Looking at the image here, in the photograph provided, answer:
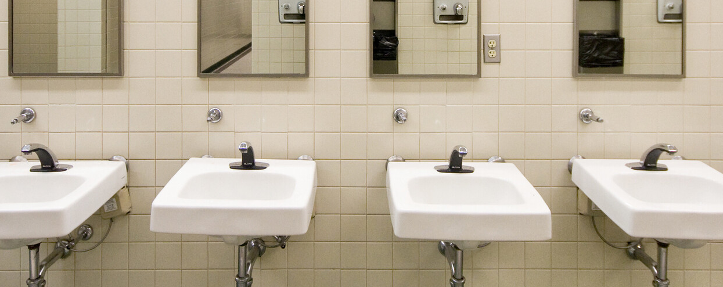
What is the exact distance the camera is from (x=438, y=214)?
1.43 meters

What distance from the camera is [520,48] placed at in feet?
6.52

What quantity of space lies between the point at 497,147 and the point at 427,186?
1.16 ft

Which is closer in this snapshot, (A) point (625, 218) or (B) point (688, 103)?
(A) point (625, 218)

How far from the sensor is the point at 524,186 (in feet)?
5.55

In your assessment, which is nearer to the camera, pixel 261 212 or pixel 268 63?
pixel 261 212

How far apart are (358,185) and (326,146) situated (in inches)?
7.0

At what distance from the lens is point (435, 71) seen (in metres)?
1.97

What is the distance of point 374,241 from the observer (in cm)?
205

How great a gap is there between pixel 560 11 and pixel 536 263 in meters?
0.89

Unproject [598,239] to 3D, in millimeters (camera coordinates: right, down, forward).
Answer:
(851, 344, 2052)

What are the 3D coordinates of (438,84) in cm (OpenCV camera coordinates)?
(27, -20, 199)

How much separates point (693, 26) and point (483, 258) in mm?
1082

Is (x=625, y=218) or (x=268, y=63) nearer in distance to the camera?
(x=625, y=218)

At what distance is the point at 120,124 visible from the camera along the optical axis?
6.54ft

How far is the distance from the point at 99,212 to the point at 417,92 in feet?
3.96

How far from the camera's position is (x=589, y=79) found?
1994 mm

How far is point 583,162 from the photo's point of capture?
1929 mm

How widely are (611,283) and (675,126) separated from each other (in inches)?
23.6

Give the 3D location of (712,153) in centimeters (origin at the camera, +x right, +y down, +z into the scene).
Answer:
(123, 4, 202)

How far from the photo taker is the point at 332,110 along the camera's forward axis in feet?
6.54
